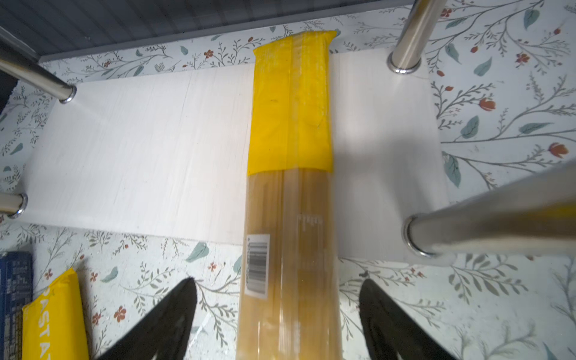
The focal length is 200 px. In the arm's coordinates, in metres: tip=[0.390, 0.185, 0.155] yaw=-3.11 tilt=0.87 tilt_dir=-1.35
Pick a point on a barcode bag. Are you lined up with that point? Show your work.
Barcode bag: pixel (289, 320)
Going straight down, the gripper lands at: (289, 282)
Offset right in the picture ≈ -0.002 m
Offset up in the picture ≈ -0.021 m
Picture right, in the arm's axes = (cos(yaw), sin(yaw)) = (cos(-3.11), sin(-3.11)) = (-1.000, -0.032)
Picture up, in the arm's axes = (-sin(yaw), cos(yaw)) = (0.032, -1.000)
Move = offset right × picture right + offset up × picture up = -0.002 × (-1.000, -0.032) + (-0.021) × (0.032, -1.000) = (0.001, 0.021) m
New position = tip + move = (0.390, 0.185) + (0.001, 0.021) = (0.391, 0.206) m
Distance to move = √(0.001² + 0.021²) = 0.021 m
Lined up (within 0.02 m)? 0.021 ≥ 0.02, so no
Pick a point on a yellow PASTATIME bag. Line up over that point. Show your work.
Yellow PASTATIME bag: pixel (55, 333)
Going straight down, the gripper lands at: (289, 282)
Offset right in the picture ≈ -0.285 m
Offset up in the picture ≈ -0.060 m
Picture right, in the arm's axes = (cos(yaw), sin(yaw)) = (cos(-3.11), sin(-3.11)) = (-1.000, -0.032)
Picture up, in the arm's axes = (-sin(yaw), cos(yaw)) = (0.032, -1.000)
Move = offset right × picture right + offset up × picture up = -0.285 × (-1.000, -0.032) + (-0.060) × (0.032, -1.000) = (0.283, 0.069) m
New position = tip + move = (0.390, 0.185) + (0.283, 0.069) = (0.673, 0.254) m
Distance to move = √(0.283² + 0.069²) = 0.291 m
Lined up before moving (within 0.02 m)? 0.291 ≥ 0.02, so no
